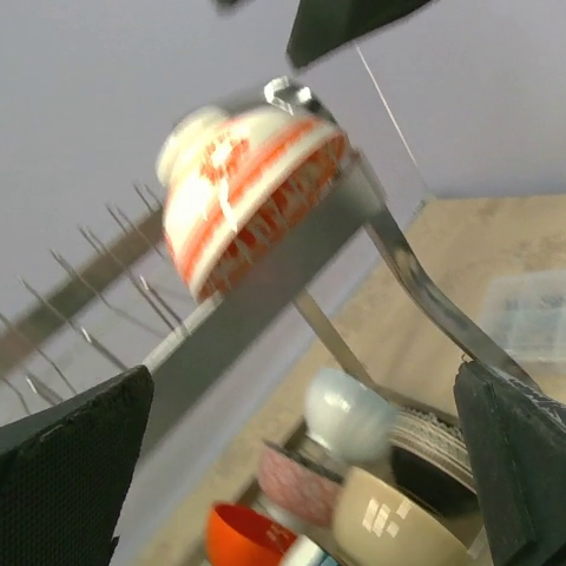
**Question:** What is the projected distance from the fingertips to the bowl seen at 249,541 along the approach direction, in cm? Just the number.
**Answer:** 4.8

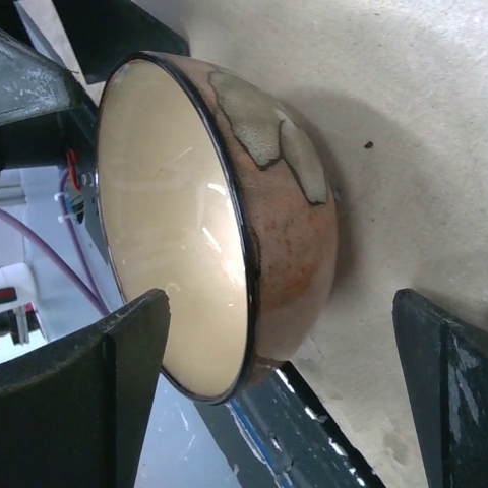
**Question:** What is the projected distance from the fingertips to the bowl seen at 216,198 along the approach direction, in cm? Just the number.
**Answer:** 7.2

